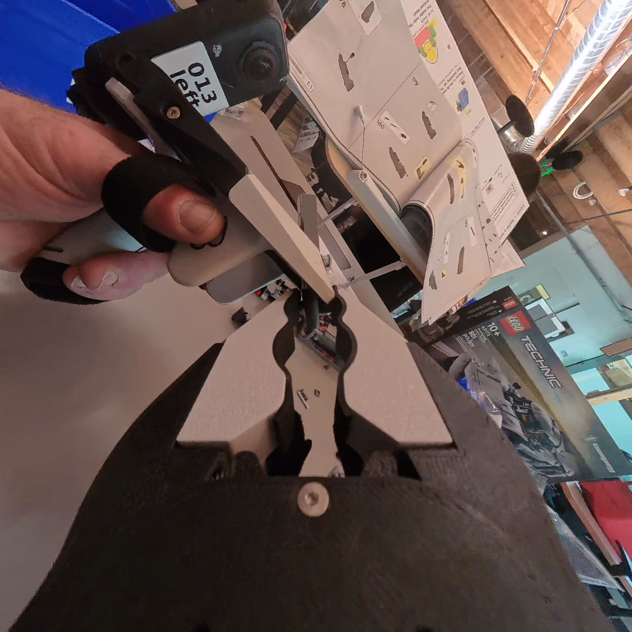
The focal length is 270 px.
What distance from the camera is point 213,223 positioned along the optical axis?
0.391ft

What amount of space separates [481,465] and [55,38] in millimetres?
402

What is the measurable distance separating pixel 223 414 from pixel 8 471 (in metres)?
0.171

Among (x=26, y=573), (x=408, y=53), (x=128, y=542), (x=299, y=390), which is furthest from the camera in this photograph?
(x=408, y=53)

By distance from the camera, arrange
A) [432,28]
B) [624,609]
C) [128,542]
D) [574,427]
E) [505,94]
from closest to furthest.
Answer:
[128,542] → [432,28] → [574,427] → [624,609] → [505,94]

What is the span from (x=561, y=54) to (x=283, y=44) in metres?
6.081

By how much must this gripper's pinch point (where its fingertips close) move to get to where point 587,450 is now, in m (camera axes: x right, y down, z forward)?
(0.533, 0.279, 0.369)

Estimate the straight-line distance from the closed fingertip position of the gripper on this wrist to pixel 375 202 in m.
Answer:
0.293

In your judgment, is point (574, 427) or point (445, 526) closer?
point (445, 526)

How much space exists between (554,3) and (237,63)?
5992mm

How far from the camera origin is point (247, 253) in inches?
4.89

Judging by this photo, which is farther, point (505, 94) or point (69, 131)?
point (505, 94)

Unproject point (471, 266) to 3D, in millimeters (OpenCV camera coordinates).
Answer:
(294, -93, 502)

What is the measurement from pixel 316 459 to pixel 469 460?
0.908 feet

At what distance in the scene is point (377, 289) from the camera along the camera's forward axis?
1198mm

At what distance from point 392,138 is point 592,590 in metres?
2.592

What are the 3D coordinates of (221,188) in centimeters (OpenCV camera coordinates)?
(-4.1, -5.4, 11.3)

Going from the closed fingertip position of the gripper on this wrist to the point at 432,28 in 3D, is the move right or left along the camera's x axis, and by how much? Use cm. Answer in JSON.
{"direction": "right", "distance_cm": 17.8}

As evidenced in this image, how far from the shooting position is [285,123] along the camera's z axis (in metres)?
3.557

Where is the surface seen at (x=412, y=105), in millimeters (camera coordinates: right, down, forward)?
(144, -314, 396)

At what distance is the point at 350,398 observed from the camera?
74mm

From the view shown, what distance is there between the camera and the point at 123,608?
0.038 m

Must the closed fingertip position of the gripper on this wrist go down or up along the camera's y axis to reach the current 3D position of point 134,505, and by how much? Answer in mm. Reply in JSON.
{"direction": "down", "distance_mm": 52}

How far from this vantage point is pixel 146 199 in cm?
11.0

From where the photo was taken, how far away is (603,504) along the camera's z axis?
1.812 meters

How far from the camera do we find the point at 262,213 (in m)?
0.115

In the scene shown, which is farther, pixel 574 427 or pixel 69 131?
pixel 574 427
